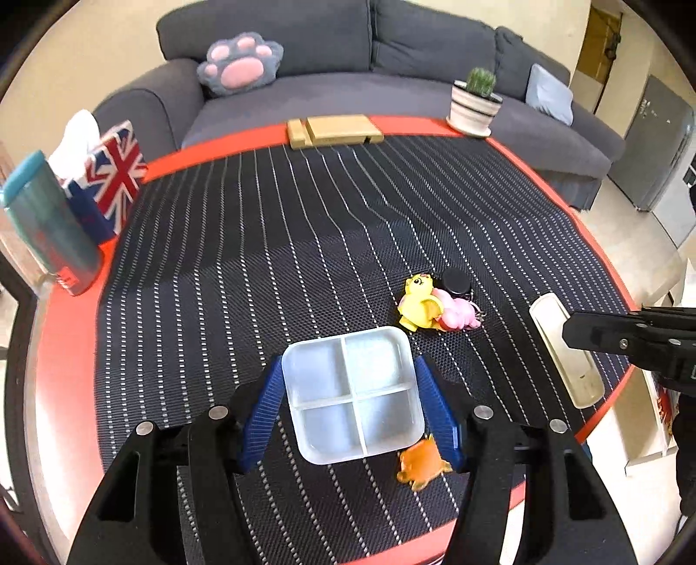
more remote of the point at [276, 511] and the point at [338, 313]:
point at [338, 313]
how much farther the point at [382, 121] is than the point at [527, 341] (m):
0.200
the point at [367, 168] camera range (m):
0.290
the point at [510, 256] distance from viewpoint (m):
0.228
